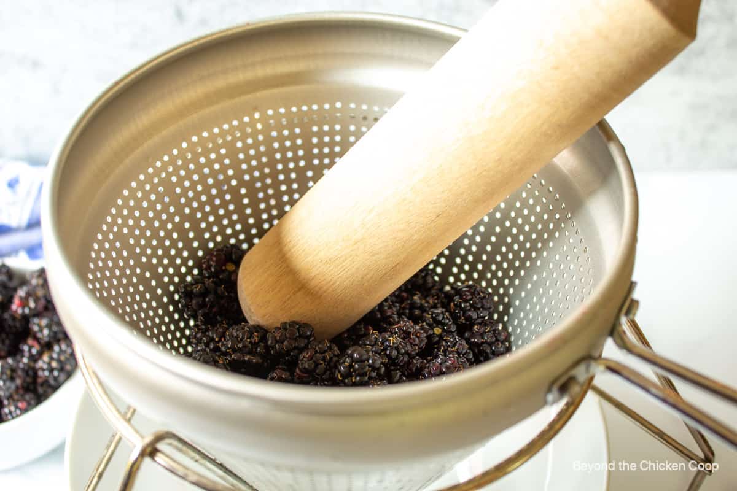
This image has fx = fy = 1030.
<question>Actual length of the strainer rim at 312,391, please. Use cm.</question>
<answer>16.1</answer>
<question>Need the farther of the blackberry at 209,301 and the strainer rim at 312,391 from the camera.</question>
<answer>blackberry</answer>
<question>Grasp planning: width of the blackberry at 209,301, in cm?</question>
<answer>1.8</answer>
